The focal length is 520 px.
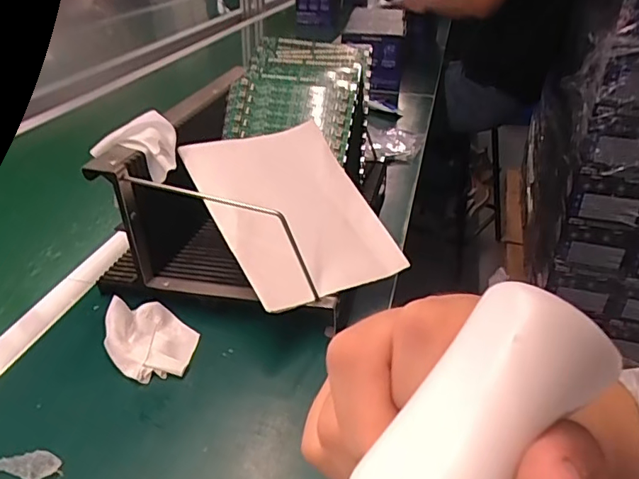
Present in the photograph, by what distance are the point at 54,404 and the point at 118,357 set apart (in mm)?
66

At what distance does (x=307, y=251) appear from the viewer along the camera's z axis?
1.942 ft

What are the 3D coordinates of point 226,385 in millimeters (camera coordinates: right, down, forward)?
(-89, 139, 492)

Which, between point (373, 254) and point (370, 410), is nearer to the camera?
point (370, 410)

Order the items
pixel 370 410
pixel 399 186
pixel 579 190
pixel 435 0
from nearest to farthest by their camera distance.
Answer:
pixel 370 410 → pixel 399 186 → pixel 579 190 → pixel 435 0

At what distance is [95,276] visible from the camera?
24.54 inches

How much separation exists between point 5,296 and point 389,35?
99.9 centimetres

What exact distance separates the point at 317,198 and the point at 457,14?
1.22 meters

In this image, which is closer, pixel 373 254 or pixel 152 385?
pixel 152 385

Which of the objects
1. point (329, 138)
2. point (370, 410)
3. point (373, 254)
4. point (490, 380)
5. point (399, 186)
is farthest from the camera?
point (399, 186)

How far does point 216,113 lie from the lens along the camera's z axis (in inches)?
28.77

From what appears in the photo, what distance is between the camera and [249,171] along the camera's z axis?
614 millimetres

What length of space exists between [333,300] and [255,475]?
18.7 cm

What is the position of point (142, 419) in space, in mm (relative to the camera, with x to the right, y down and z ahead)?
(-156, 158, 455)

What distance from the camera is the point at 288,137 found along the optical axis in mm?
662

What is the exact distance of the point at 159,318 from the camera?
546 millimetres

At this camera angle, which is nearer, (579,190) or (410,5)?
(579,190)

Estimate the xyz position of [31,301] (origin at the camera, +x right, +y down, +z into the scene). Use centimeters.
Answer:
(-33.2, 7.1, 59.6)

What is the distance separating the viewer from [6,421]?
44.4 centimetres

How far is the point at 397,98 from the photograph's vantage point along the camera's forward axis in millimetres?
1248

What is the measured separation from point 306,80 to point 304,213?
22.4 centimetres

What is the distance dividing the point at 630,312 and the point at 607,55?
2.016 feet

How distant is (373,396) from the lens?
0.429ft
